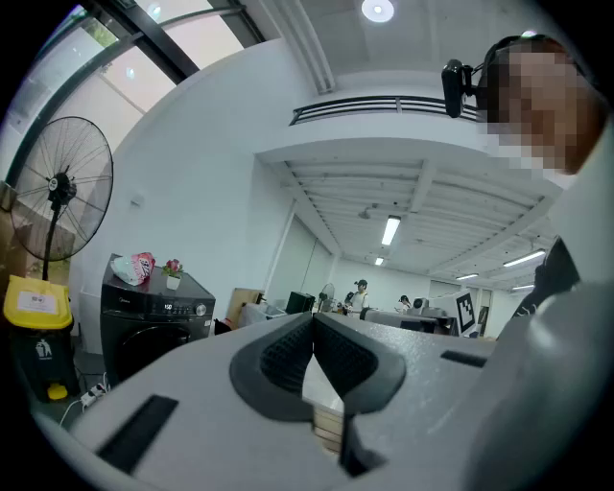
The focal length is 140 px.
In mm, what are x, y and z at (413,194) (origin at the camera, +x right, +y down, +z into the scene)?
(1442, -681, 1708)

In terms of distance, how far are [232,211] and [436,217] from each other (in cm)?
299.2

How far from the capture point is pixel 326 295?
3595mm

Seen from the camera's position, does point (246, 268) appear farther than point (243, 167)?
Yes

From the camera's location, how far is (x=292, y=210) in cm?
259.1

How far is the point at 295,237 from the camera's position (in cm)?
320.4

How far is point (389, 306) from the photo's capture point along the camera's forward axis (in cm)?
472.9

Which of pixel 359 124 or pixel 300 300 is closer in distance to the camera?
pixel 359 124

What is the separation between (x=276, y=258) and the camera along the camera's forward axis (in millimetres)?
2423

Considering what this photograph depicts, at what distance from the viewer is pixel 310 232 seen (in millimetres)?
3789

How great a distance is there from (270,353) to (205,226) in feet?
5.285

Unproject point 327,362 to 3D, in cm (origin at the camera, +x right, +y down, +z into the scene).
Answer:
(1.3, 8.4, 8.3)

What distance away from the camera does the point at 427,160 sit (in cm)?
109.9

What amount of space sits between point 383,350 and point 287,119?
2853 mm

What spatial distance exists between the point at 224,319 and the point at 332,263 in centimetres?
456.2

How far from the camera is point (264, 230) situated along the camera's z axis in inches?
81.91
